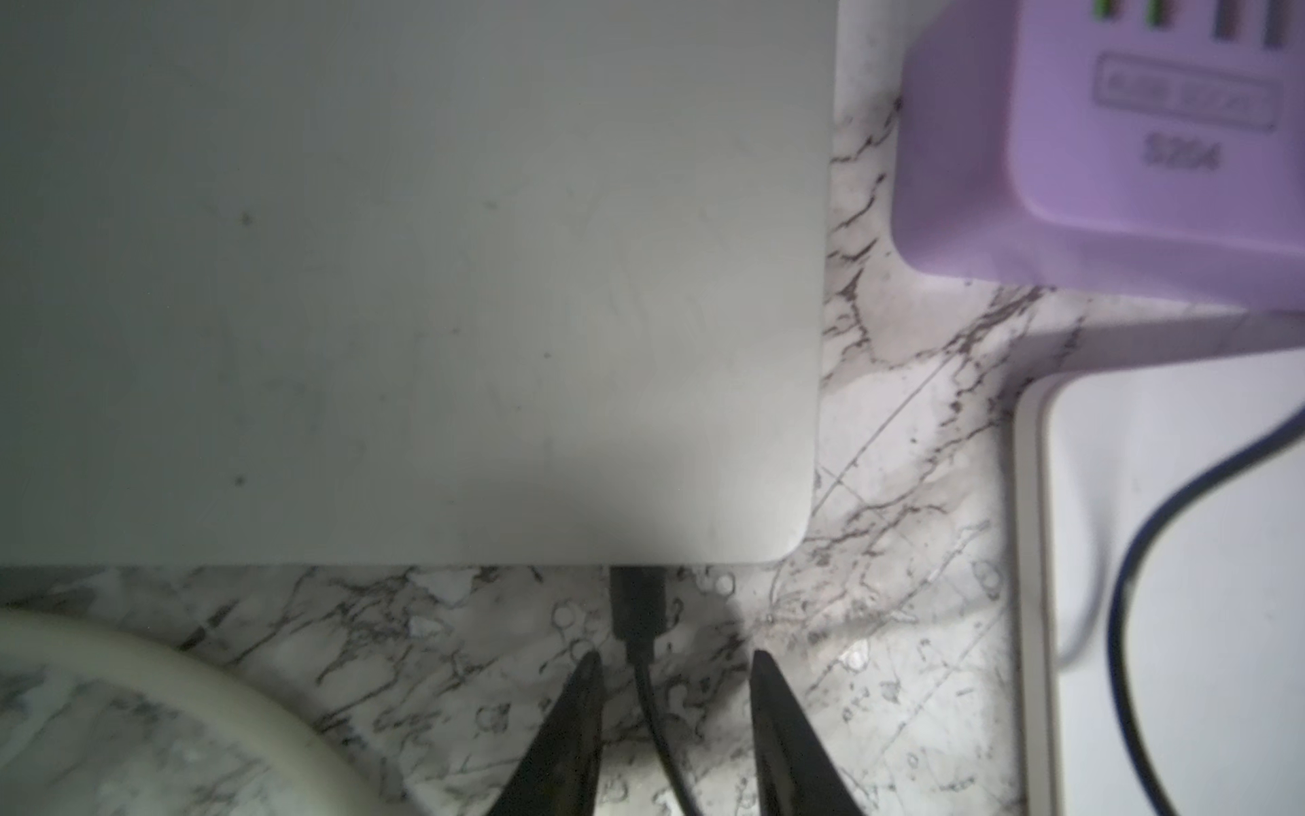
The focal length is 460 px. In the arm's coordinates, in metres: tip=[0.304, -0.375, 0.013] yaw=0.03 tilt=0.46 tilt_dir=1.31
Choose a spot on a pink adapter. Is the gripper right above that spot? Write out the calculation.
Pink adapter: pixel (1103, 134)
Spot straight below the gripper: (665, 672)
Error right in the image ~ 0.063 m
Error up in the image ~ 0.090 m
Image right, in the arm's axes = (cos(yaw), sin(yaw)) = (cos(0.03), sin(0.03)) = (1.000, 0.030)
Image up, in the arm's axes = (-sin(yaw), cos(yaw)) = (-0.030, 1.000)
Move = error right * image right + error up * image up = 0.063 * (1.000, 0.030) + 0.090 * (-0.030, 1.000) = (0.060, 0.092) m
Target = tip + move = (0.304, -0.375) + (0.060, 0.092) = (0.364, -0.283) m
Length of the move = sqrt(0.060**2 + 0.092**2) = 0.110 m
Lined up (within 0.02 m)? 0.110 >= 0.02, so no
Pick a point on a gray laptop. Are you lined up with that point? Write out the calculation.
Gray laptop: pixel (410, 259)
Spot straight below the gripper: (665, 672)
Error right in the image ~ -0.045 m
Error up in the image ~ 0.075 m
Image right, in the arm's axes = (cos(yaw), sin(yaw)) = (cos(0.03), sin(0.03)) = (1.000, 0.030)
Image up, in the arm's axes = (-sin(yaw), cos(yaw)) = (-0.030, 1.000)
Move = error right * image right + error up * image up = -0.045 * (1.000, 0.030) + 0.075 * (-0.030, 1.000) = (-0.047, 0.074) m
Target = tip + move = (0.304, -0.375) + (-0.047, 0.074) = (0.257, -0.301) m
Length of the move = sqrt((-0.047)**2 + 0.074**2) = 0.088 m
Lined up (within 0.02 m)? 0.088 >= 0.02, so no
